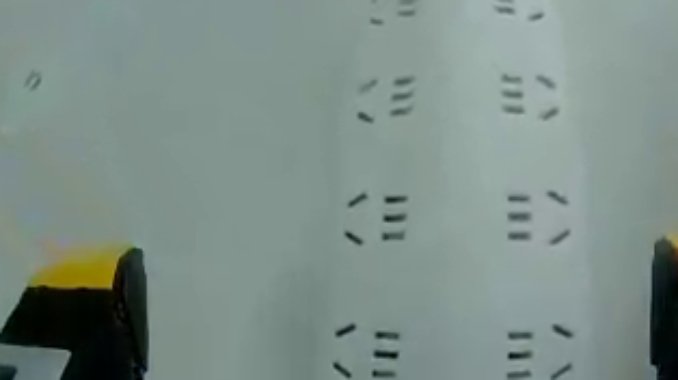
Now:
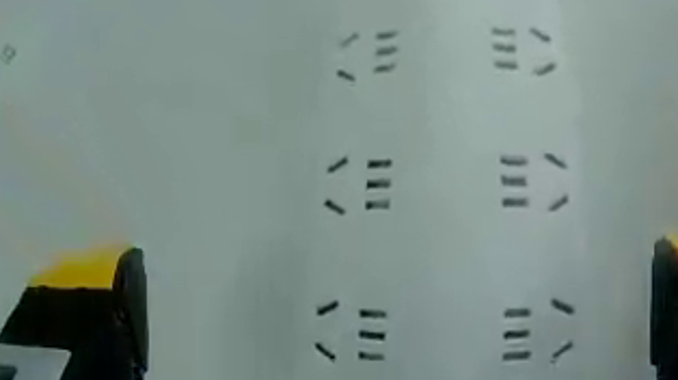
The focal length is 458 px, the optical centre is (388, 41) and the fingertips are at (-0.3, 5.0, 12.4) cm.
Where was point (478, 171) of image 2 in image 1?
[486, 207]
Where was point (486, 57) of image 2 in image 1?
[496, 102]
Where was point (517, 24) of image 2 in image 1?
[524, 72]
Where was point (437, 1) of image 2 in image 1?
[450, 49]
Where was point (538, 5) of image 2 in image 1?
[545, 53]
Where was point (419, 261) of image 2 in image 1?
[431, 288]
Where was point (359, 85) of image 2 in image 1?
[377, 126]
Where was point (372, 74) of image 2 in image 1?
[389, 117]
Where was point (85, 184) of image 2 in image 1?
[102, 204]
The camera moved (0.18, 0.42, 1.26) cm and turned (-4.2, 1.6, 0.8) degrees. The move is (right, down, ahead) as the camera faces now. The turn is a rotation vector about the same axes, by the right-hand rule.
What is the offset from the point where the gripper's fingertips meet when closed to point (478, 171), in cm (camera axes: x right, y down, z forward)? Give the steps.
In image 1: (486, 207)
Lens distortion: small
Corrected for the turn = (486, 207) rotated by (4.2, -1.6, -0.8) degrees = (473, 168)
Disparity in x = 473 - 478 = -5 px, too small to triangulate
Estimated depth ≈ 13.0 cm
Right of the camera ≈ 2.7 cm
Down from the camera ≈ 3.8 cm
Offset = (right, down, depth) - fingertips = (2.7, 3.8, 13.0) - (-0.3, 5.0, 12.4) = (3.0, -1.2, 0.6) cm
Between the fingers? maybe
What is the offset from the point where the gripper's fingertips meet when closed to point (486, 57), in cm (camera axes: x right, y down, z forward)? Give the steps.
In image 1: (496, 102)
Lens distortion: small
Corrected for the turn = (496, 102) rotated by (4.2, -1.6, -0.8) degrees = (482, 66)
Disparity in y = 66 - 57 = 9 px, too small to triangulate
Estimated depth ≈ 14.8 cm
Right of the camera = (x - centre x) * depth / focal length = (486 - 388) * 14.8 / 458 = 3.2 cm
Down from the camera = (y - centre y) * depth / focal length = (57 - 41) * 14.8 / 458 = 0.5 cm
Offset = (right, down, depth) - fingertips = (3.2, 0.5, 14.8) - (-0.3, 5.0, 12.4) = (3.5, -4.5, 2.4) cm
Between the fingers? no
